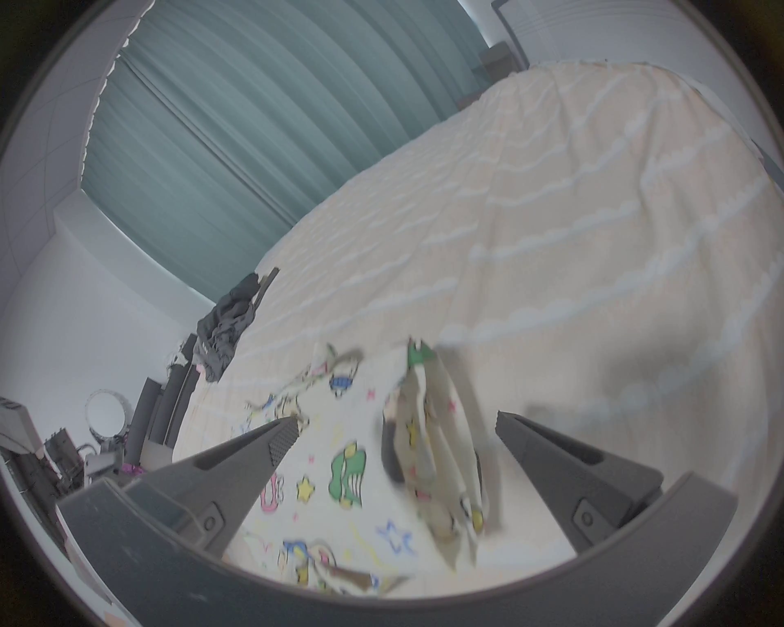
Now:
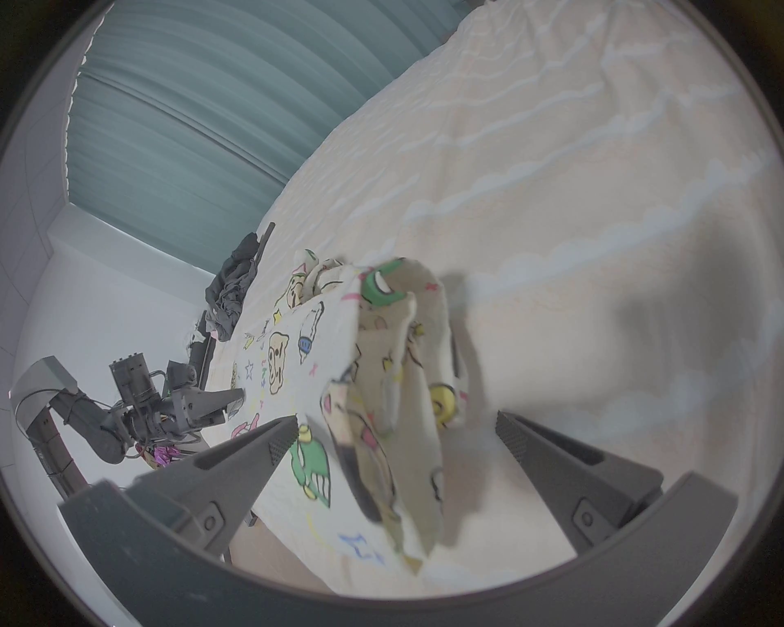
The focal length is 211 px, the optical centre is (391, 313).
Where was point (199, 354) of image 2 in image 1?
[179, 377]
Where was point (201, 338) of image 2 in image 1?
[183, 361]
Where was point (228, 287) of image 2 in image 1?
[222, 327]
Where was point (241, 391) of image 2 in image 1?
hidden
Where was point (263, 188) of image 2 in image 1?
[270, 225]
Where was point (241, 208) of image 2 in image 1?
[245, 240]
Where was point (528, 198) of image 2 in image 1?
[562, 345]
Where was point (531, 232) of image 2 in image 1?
[562, 386]
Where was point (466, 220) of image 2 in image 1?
[501, 357]
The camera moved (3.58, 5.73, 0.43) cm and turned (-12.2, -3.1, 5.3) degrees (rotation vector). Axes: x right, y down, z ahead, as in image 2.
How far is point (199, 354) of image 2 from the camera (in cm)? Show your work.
In image 1: (179, 377)
Lens distortion: too large to triangulate
Depth ~ 174.8 cm
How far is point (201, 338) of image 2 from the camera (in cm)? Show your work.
In image 1: (183, 361)
Lens distortion: too large to triangulate
Depth ~ 180.9 cm
